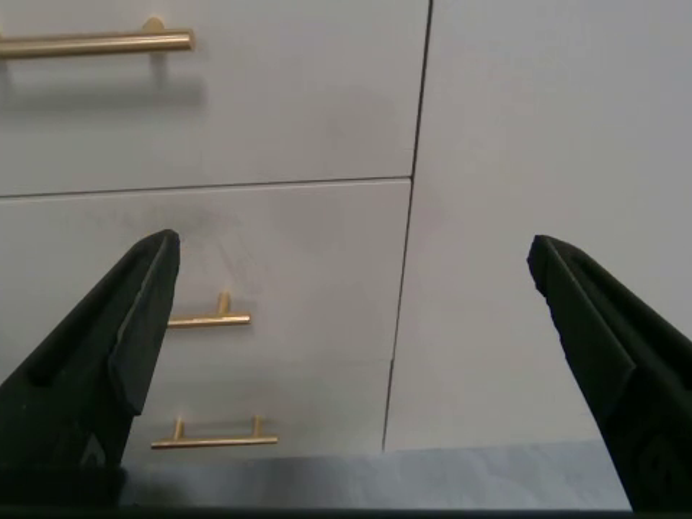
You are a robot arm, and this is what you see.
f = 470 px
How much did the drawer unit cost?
Can't tell from the photo.

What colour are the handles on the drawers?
The drawer handles are gold.

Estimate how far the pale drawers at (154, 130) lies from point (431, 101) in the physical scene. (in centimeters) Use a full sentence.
From point (431, 101) to the pale drawers at (154, 130) it is 18.0 cm.

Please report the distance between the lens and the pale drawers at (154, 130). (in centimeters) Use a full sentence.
The image puts the pale drawers at (154, 130) at a depth of 29.7 cm.

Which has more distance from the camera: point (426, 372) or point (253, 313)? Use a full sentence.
From the camera's viewpoint, the farther of point (253, 313) and point (426, 372) is point (426, 372).

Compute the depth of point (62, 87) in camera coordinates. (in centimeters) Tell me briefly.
Point (62, 87) sits 26.9 cm from the camera.

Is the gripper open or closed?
It is open.

